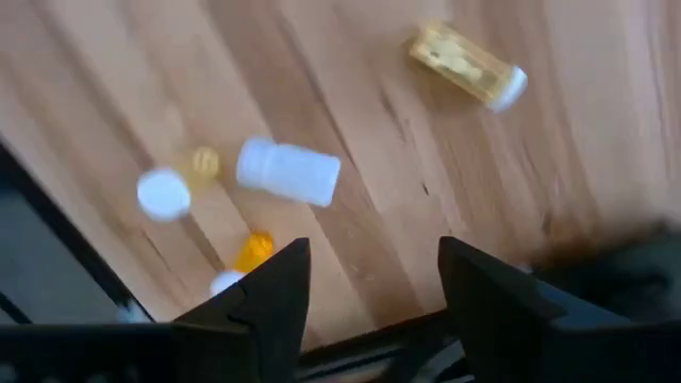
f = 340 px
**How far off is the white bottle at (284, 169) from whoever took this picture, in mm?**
The white bottle at (284, 169) sits about 189 millimeters away.

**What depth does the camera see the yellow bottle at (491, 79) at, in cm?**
Looks like 21.1 centimeters.

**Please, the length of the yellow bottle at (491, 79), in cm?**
Estimated 7.3 centimeters.

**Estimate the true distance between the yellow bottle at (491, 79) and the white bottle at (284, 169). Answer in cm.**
Somewhere around 13.8 centimeters.

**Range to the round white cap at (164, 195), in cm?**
18.8 centimeters.

